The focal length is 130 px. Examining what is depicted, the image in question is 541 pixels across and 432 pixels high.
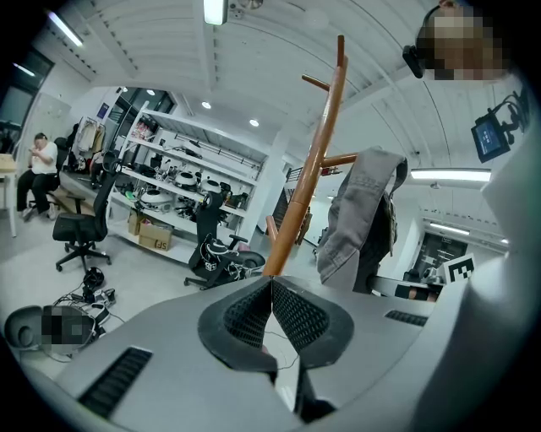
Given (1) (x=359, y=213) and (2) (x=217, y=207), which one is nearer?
(1) (x=359, y=213)

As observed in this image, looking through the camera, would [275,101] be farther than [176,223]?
Yes

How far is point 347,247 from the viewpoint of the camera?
0.14 metres

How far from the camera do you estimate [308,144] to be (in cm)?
232.4

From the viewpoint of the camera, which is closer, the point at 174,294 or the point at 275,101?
the point at 174,294

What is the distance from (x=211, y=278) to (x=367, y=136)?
2.89 meters

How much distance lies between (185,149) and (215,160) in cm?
499.1

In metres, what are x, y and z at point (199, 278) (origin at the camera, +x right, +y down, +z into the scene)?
(-0.916, 0.862, 1.482)

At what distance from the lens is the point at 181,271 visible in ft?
4.77

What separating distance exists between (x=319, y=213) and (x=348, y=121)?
4494mm

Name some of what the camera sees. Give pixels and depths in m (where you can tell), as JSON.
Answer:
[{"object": "hanging cap", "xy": [359, 211], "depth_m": 0.129}, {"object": "seated person", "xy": [38, 160]}, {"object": "stand", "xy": [308, 182], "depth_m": 0.202}]

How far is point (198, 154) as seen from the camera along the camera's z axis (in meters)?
1.47

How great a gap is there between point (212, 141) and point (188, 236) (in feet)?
5.58

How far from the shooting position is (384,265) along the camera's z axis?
2672mm

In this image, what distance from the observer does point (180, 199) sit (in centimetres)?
397.2

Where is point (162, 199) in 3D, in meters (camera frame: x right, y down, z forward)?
(-1.402, -0.200, 1.406)

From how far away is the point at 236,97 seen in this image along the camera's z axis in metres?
1.81

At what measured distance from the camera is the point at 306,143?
2305 millimetres
